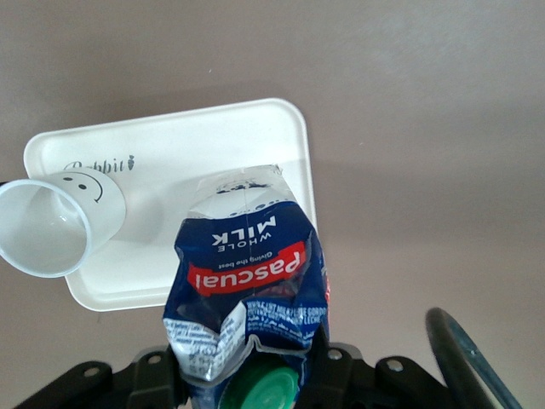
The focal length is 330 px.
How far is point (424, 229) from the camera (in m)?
0.38
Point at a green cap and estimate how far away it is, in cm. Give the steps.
Pixel: (272, 388)
Opposite edges: (230, 383), (297, 383)
Size in the image = 297 - 230 = 67 px
Actual size ≈ 2.4 cm
Distance = focal length × actual size / size in the image = 330 × 2.4 / 67 = 11.8 cm
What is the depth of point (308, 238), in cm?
14.4
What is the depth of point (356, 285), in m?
0.40
